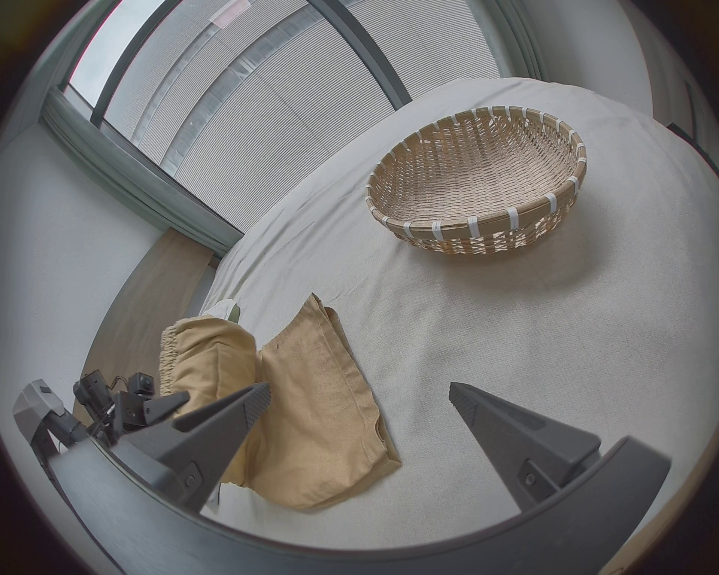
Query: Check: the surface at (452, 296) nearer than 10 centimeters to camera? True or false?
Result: false
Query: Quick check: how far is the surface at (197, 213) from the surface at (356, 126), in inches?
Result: 45.2 inches
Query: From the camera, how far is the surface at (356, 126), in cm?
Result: 94.5 centimeters
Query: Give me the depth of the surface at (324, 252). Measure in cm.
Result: 40.1 centimeters
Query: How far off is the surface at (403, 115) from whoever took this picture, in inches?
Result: 25.9 inches
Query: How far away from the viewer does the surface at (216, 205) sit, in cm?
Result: 109.8 centimeters
